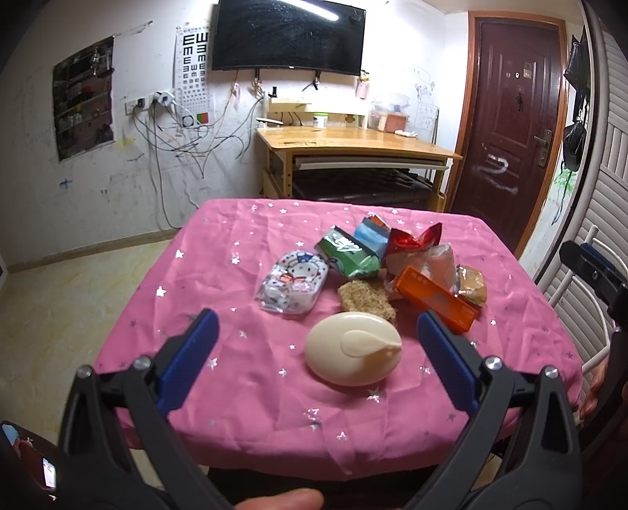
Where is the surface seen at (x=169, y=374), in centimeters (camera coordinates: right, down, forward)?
(-4.9, 4.2, 6.1)

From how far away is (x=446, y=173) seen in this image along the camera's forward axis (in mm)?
1862

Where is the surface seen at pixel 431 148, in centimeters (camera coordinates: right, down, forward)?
(67.8, -58.7, 124.4)

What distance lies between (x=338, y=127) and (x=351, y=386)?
5.355 feet

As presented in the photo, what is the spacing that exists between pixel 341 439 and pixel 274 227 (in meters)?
0.294

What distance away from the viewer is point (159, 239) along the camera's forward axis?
5.039ft

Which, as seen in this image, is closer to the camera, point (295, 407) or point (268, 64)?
point (295, 407)

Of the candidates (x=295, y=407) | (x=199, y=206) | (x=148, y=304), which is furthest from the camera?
(x=199, y=206)

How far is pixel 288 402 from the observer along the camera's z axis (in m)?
0.154

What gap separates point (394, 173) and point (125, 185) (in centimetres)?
186.2

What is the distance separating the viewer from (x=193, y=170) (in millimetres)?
1381

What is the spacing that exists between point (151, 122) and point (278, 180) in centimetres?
93.5

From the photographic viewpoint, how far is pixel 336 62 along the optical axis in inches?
48.29

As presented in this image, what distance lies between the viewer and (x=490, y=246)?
0.361 meters

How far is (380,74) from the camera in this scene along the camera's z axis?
1402mm

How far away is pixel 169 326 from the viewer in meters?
0.197

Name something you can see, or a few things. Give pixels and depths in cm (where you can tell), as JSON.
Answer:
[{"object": "clear cartoon-printed pouch", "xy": [293, 283]}, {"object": "blue-and-orange packet", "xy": [373, 234], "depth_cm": 27.3}, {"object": "teardrop lid", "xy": [353, 349], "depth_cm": 16.0}, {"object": "crumpled red foil wrapper", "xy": [412, 239], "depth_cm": 23.3}, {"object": "green packet", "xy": [347, 253], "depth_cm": 26.2}]

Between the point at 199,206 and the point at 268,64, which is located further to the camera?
the point at 199,206
